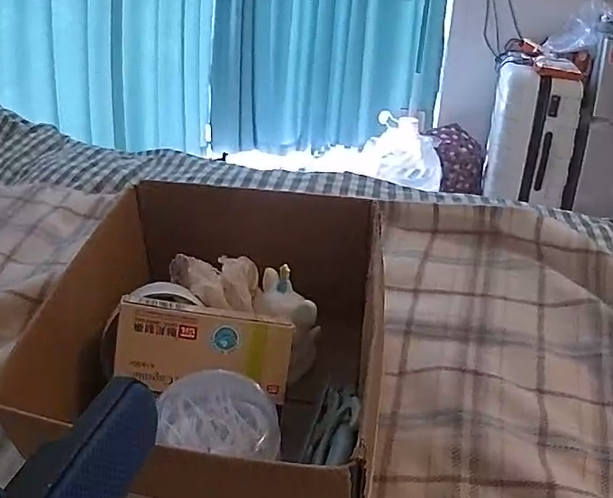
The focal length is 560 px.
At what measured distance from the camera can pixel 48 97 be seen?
1.229 m

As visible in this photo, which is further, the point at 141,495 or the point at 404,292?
the point at 404,292

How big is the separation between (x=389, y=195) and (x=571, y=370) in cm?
31.9

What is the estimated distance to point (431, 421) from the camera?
342mm

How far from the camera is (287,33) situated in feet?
7.405

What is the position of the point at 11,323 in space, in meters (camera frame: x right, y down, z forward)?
(-0.239, 0.061, 0.401)

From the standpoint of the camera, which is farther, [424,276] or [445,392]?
[424,276]

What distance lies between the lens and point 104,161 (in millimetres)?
685

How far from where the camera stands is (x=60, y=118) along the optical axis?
1.317m

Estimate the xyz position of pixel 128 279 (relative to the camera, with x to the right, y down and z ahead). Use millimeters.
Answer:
(-133, 23, 400)

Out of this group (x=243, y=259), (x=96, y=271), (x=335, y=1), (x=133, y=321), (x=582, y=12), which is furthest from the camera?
(x=335, y=1)

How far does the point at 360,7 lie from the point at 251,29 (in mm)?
473

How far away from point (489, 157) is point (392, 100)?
1.910 ft

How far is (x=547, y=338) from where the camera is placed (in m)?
0.398

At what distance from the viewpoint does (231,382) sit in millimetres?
272

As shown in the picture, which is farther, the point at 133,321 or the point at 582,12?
the point at 582,12

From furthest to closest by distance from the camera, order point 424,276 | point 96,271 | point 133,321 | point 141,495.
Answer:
point 424,276 → point 96,271 → point 133,321 → point 141,495

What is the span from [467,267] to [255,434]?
0.938 ft

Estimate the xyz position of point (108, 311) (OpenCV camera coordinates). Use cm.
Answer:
(-13.7, 4.3, 36.7)

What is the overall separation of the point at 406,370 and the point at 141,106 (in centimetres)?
158.6

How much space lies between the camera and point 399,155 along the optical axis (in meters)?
1.691

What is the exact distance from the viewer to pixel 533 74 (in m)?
1.640

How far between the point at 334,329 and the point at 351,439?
0.479ft
